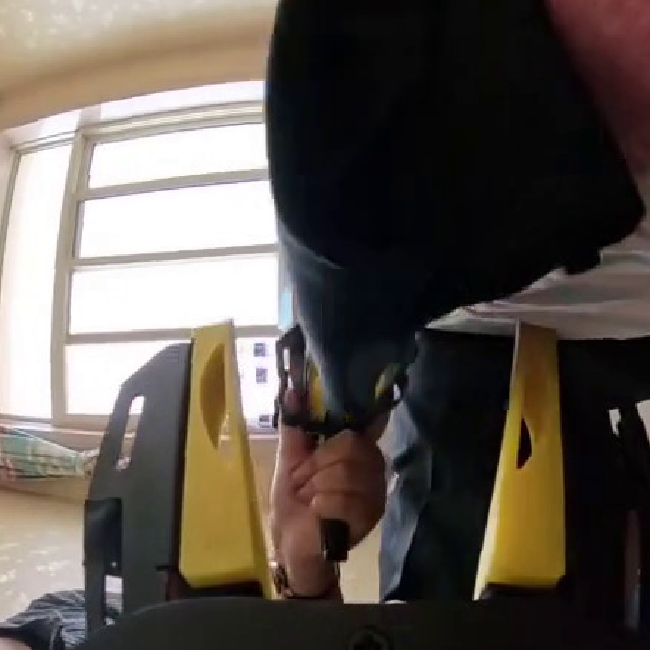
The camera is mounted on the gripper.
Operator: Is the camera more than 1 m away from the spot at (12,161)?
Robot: yes
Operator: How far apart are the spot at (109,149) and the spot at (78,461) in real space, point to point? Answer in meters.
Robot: around 1.78 m
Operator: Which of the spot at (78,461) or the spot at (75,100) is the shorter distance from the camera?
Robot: the spot at (78,461)
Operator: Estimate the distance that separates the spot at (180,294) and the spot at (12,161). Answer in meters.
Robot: around 1.70 m
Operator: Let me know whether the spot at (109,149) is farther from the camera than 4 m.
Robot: no
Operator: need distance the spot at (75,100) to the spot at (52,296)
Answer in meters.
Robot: around 1.16 m
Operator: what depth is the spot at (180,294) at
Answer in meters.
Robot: around 2.09 m
